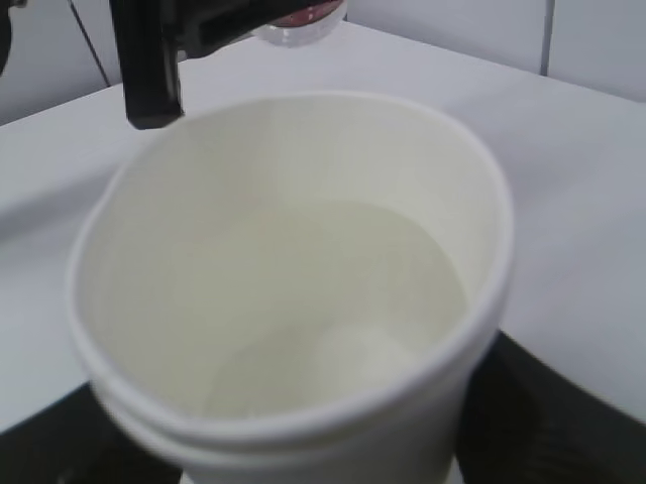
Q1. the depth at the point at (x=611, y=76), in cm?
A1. Roughly 38.4 centimeters from the viewpoint.

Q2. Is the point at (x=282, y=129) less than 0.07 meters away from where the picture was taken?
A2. no

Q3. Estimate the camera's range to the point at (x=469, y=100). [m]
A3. Its depth is about 0.425 meters.

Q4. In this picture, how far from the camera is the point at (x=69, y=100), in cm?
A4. Estimated at 68.1 centimeters.

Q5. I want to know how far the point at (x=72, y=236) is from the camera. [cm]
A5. It's about 38.3 centimeters away.

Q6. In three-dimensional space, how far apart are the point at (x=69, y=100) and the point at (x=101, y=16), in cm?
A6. About 12.2 centimeters, straight-line.

